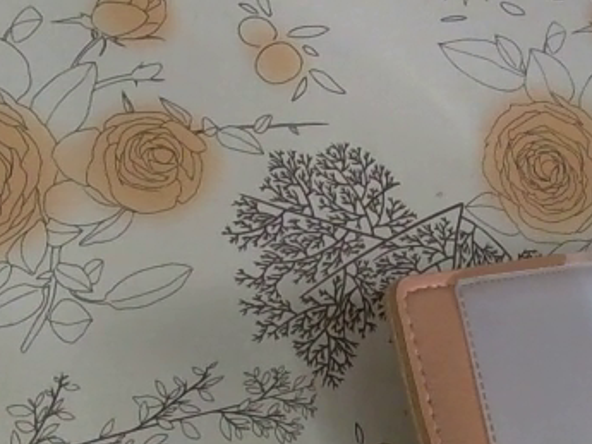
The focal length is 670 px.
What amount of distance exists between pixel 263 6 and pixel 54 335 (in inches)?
3.90

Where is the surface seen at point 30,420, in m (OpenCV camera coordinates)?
(-0.057, 0.043, 0.140)

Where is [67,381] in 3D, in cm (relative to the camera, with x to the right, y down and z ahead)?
(-5.0, 3.5, 14.4)

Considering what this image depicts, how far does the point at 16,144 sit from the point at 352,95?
84 mm

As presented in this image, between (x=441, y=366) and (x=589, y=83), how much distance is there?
109 millimetres

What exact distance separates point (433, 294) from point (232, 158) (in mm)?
62

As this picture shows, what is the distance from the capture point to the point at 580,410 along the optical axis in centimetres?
14.3

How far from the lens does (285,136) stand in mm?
171

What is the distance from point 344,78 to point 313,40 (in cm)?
1.3

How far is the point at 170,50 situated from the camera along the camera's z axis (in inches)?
6.80

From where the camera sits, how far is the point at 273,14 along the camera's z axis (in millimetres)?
181

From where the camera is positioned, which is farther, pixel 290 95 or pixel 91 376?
pixel 290 95

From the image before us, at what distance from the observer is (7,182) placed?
155 millimetres

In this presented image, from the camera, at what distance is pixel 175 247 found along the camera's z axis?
0.158 meters

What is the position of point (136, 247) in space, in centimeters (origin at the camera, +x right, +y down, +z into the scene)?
(-3.7, 0.6, 15.6)

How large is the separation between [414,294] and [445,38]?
0.291ft

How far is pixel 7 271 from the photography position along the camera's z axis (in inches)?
5.87

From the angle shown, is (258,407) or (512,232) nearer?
(258,407)

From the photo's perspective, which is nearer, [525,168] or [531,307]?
[531,307]

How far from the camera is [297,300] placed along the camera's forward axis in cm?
15.9

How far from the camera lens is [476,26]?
192 mm
